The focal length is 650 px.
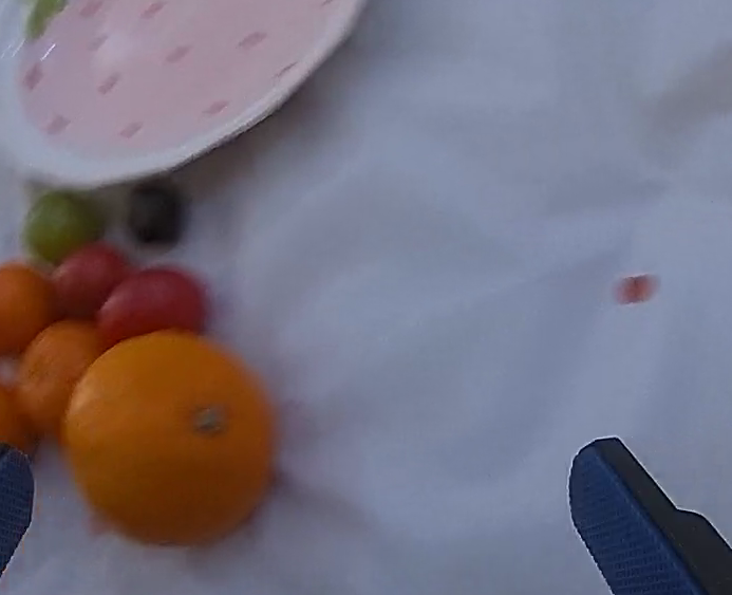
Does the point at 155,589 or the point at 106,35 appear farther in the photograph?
the point at 106,35

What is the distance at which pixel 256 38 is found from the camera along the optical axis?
0.837 ft

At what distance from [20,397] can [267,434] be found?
0.318 ft

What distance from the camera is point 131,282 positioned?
21.0cm

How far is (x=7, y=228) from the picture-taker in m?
0.25

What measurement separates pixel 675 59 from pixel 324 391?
0.16 meters

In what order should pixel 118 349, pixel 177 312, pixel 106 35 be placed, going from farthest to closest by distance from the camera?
pixel 106 35, pixel 177 312, pixel 118 349

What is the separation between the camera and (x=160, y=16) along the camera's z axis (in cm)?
27.6

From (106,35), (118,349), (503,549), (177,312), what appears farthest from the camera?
(106,35)

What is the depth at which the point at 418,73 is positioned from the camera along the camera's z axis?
0.22m

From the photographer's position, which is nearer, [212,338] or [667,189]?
[667,189]

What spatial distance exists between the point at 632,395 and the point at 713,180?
7.3 centimetres

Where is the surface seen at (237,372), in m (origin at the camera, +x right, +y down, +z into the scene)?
(-0.037, 0.022, 0.184)

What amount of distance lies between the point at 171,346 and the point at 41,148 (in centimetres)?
12.3

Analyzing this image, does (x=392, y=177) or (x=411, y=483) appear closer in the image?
(x=411, y=483)

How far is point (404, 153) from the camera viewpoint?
211mm

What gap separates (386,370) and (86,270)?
11.5cm

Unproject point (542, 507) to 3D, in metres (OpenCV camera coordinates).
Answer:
(0.047, 0.055, 0.162)

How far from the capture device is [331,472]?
0.611 ft

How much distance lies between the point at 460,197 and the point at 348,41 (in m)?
0.08

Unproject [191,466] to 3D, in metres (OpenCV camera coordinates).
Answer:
(-0.046, 0.046, 0.166)

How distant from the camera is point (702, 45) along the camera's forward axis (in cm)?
18.9

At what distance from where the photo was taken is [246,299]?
216 mm
